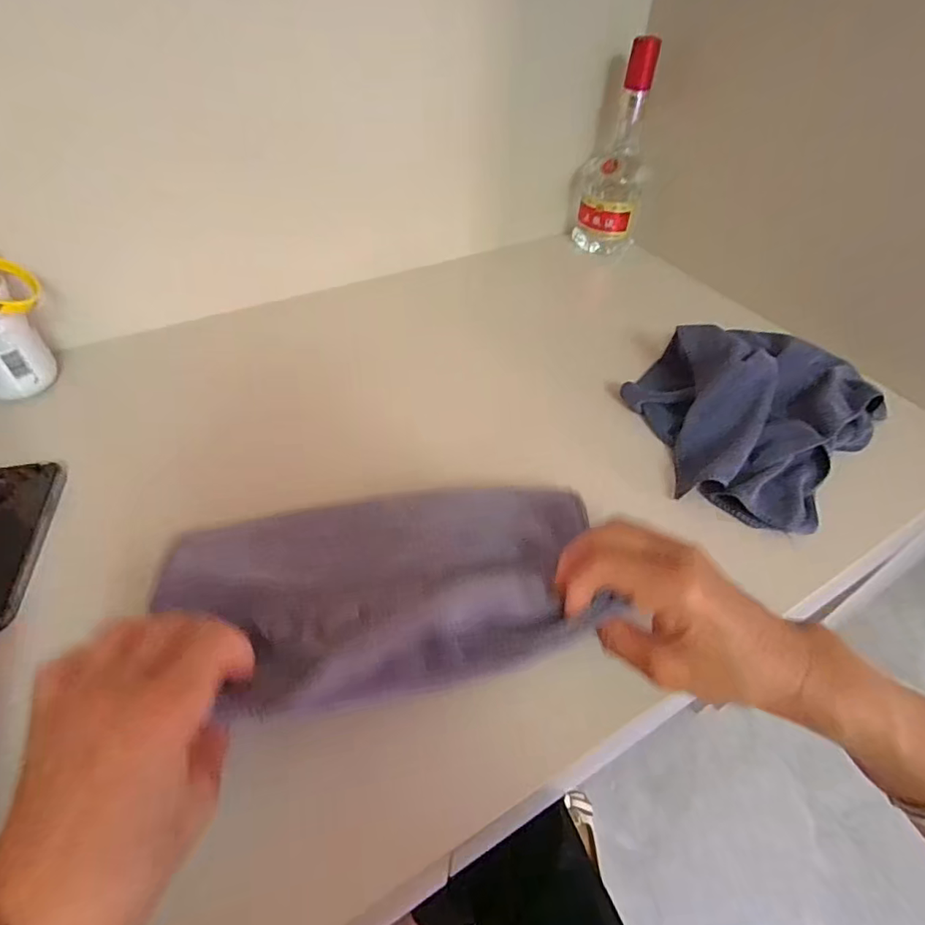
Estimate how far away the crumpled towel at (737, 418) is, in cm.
48.1
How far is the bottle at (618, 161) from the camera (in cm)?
70.1
